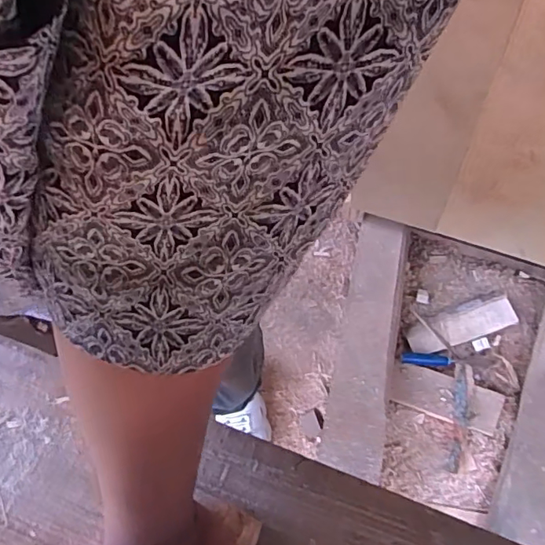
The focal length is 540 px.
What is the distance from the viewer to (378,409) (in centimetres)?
108.5

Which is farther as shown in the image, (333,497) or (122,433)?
(333,497)

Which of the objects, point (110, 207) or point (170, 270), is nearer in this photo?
point (110, 207)

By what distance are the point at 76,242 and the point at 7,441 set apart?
1.122ft

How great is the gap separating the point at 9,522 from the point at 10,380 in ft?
0.396

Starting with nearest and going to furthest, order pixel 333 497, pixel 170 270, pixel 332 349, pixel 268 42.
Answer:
pixel 268 42 < pixel 170 270 < pixel 333 497 < pixel 332 349

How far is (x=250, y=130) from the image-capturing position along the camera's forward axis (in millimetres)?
157

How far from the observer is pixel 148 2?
127 millimetres

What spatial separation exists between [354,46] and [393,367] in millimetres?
1085

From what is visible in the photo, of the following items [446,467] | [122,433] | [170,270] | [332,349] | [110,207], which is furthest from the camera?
[332,349]

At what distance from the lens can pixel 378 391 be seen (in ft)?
3.645

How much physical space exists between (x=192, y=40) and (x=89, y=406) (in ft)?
0.695

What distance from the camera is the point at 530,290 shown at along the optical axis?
130.7cm

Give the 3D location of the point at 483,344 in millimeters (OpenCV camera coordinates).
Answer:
(495, 169, 1259)

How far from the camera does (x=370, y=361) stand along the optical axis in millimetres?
1155

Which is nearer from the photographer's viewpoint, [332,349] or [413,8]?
[413,8]

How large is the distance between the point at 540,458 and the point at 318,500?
852 millimetres

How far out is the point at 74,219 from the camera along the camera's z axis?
181 millimetres

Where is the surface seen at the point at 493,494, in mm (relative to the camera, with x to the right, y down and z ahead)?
(459, 461, 1109)

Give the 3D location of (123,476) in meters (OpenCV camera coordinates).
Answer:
(-0.084, 0.115, 0.299)

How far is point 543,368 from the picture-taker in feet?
3.849

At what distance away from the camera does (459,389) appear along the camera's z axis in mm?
1161

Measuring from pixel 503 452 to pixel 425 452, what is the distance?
15.8 cm
